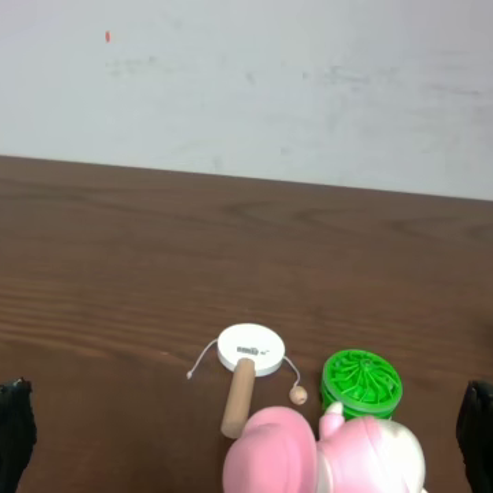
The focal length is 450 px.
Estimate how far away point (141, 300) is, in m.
0.380
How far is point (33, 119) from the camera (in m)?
0.596
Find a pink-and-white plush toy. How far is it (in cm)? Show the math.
Position in the image: (366, 459)
Edges: (232, 447), (419, 447)
Size in pixels = 419 - 232 = 187 px
True size ~ 9.8 cm
Distance from the camera = focal length * true size / size in pixels = 450 * 9.8 / 187 = 23.6 cm
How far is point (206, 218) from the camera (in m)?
0.513
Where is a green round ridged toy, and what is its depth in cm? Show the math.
Position in the image: (360, 377)
Edges: (322, 384), (400, 384)
Size in pixels = 400 - 322 = 78 px
True size ~ 5.2 cm
Distance from the camera = focal length * true size / size in pixels = 450 * 5.2 / 78 = 30.0 cm
